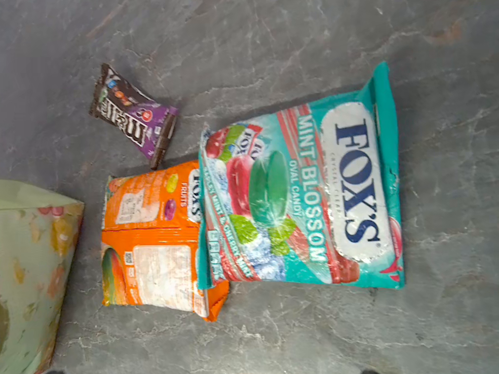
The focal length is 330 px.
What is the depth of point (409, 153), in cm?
22.1
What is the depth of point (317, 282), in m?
0.23
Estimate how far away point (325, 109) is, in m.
0.23
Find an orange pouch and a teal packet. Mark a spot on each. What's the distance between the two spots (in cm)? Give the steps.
Orange pouch: pixel (153, 205), depth ≈ 30.1 cm
Teal packet: pixel (298, 168), depth ≈ 22.9 cm
Gap in the image plane ≈ 11.4 cm
Depth gap = 30.1 − 22.9 = 7.2 cm
Total distance = √(gap in the image plane² + depth gap²) = √(11.4² + 7.2²) = 13.5 cm
